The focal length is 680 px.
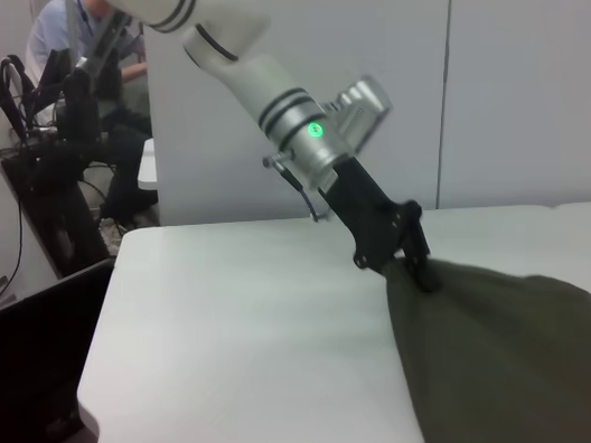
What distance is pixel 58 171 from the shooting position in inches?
73.32

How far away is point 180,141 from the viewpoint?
927mm

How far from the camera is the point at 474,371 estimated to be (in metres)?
0.558

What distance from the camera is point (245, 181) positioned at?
3.132ft

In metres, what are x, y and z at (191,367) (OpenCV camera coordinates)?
(-0.089, 0.125, 0.589)

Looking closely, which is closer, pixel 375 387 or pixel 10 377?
pixel 375 387

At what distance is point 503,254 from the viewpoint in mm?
812

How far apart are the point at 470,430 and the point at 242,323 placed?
25.3 cm

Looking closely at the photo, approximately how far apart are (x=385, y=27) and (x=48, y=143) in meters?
1.196

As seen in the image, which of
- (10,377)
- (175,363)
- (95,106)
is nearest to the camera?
(175,363)

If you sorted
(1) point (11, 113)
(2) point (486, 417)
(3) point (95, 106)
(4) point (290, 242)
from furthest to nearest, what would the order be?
1. (1) point (11, 113)
2. (3) point (95, 106)
3. (4) point (290, 242)
4. (2) point (486, 417)

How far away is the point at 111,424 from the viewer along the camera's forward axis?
518mm

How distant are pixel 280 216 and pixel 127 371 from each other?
432 mm

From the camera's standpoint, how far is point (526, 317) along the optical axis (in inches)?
24.99

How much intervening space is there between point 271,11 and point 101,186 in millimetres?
1474

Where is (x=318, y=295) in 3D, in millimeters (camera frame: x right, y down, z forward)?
(24, 78, 714)

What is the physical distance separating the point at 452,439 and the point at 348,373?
119 mm

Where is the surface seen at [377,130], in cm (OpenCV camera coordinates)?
(11.5, -12.7, 93.9)

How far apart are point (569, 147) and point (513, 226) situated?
0.176 metres

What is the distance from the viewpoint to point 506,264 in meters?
0.781

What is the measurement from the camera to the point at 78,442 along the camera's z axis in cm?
80.6

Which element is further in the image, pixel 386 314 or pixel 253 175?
pixel 253 175

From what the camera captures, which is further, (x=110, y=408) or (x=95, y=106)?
(x=95, y=106)
